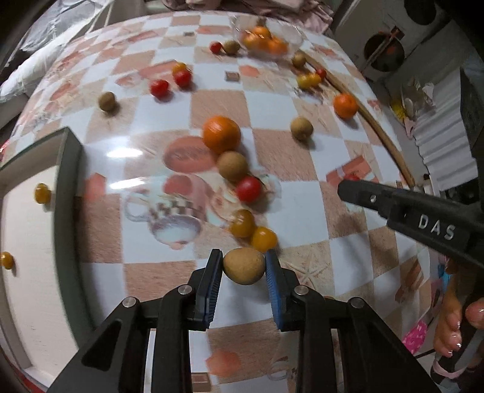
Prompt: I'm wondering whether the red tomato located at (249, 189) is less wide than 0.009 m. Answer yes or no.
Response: No

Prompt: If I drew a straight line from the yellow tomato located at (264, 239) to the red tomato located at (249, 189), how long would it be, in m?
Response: 0.04 m

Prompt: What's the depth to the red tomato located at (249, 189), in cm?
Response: 15 cm

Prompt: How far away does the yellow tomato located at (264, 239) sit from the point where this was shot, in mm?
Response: 145 mm

